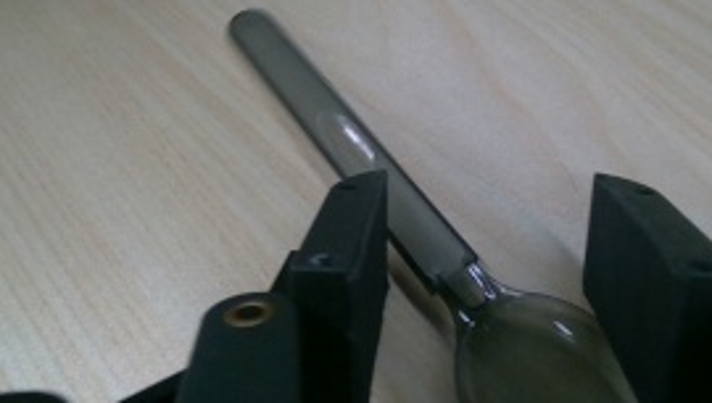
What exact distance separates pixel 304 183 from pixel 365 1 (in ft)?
0.171

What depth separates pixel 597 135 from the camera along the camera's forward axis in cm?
12.0

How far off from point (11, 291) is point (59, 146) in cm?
3.2

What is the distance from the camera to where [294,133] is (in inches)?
5.06

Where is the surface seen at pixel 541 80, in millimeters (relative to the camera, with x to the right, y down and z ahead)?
(43, -28, 128)

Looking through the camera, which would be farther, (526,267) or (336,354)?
(526,267)

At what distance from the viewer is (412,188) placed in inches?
4.53

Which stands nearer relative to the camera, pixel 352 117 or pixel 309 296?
pixel 309 296

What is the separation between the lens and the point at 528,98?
0.126 meters

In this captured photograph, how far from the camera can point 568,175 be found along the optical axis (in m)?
0.117

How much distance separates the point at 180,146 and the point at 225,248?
2.7 cm

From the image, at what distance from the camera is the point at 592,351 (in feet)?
0.264

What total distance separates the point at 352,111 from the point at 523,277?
0.051m

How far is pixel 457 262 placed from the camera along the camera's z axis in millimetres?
106

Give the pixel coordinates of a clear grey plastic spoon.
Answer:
[428,243]

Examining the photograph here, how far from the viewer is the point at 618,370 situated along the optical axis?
0.079 m

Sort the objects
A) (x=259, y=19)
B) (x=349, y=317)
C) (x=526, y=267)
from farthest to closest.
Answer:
1. (x=259, y=19)
2. (x=526, y=267)
3. (x=349, y=317)

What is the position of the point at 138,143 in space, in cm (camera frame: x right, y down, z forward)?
(-4.7, -1.3, 13.2)
